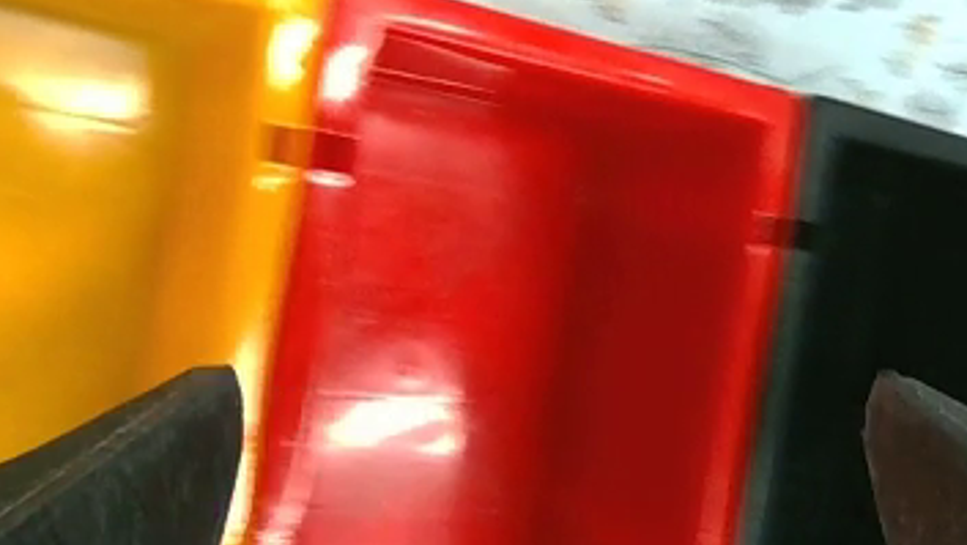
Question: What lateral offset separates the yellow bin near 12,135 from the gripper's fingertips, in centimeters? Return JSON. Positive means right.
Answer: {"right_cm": -12.6}

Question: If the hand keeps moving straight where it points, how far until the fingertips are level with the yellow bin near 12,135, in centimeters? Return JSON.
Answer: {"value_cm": 9.8}

